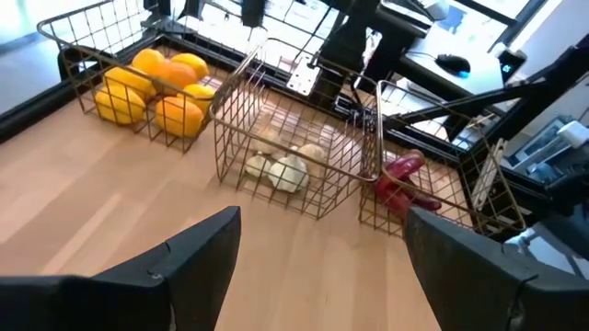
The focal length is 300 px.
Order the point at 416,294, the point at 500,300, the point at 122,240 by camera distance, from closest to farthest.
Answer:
the point at 500,300 → the point at 122,240 → the point at 416,294

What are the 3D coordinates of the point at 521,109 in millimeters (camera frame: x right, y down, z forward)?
(419, -109, 552)

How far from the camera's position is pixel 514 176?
68.2 centimetres

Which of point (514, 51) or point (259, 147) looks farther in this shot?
point (514, 51)

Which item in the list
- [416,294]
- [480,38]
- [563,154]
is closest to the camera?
[416,294]

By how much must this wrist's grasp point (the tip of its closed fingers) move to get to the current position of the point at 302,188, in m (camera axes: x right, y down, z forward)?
(-0.002, 0.012, 0.357)

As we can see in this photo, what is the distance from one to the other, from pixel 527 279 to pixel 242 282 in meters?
0.320

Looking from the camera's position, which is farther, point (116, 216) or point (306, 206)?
point (306, 206)

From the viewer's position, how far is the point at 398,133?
658mm

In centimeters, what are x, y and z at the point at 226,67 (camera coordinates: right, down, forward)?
(-14.9, -21.4, 63.3)

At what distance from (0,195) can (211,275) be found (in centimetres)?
38.0

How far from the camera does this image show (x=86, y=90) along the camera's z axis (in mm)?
455

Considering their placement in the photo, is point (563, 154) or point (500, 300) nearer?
point (500, 300)

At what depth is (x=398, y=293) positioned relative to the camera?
0.400m

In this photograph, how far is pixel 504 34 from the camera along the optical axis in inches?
114.66

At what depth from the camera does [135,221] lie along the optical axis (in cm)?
34.9

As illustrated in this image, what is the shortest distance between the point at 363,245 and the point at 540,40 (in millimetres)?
3174

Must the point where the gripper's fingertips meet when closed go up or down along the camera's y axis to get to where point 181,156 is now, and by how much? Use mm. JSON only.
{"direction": "up", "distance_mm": 36}

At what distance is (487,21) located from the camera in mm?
2963

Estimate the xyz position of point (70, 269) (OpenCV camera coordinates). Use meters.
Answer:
(-0.225, 0.101, 0.293)

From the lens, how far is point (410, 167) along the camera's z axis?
0.507 meters

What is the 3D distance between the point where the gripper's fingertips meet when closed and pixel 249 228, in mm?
298

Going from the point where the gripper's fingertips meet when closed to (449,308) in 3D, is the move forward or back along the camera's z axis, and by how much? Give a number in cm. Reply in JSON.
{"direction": "back", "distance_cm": 2.9}

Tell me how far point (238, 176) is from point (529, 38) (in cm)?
328.0

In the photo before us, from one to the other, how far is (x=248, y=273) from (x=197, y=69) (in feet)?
1.216

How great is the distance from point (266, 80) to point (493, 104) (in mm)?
448

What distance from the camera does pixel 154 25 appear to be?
61.6 centimetres
